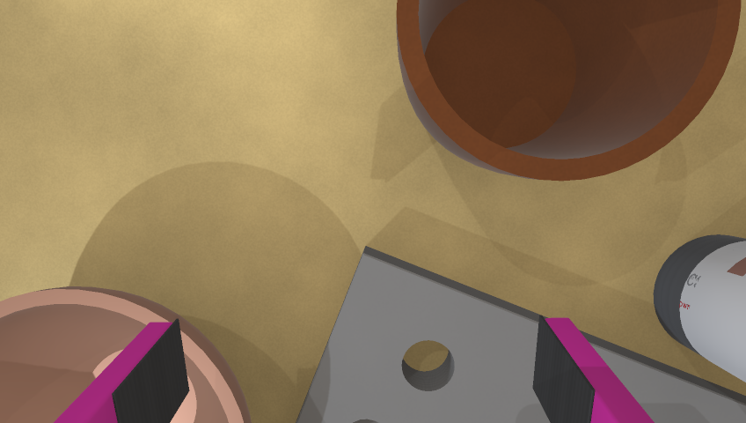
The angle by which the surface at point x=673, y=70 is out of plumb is 2°.
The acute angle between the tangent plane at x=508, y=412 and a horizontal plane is 0°.
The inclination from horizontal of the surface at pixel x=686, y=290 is 89°.
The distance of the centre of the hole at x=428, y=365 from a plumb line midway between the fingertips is 3 centimetres.
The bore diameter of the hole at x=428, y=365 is 2 centimetres.
